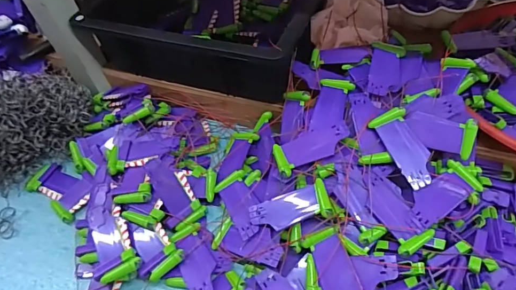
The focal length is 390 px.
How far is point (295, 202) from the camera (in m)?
0.41
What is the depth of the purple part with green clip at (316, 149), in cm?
44.3
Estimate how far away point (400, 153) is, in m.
0.42
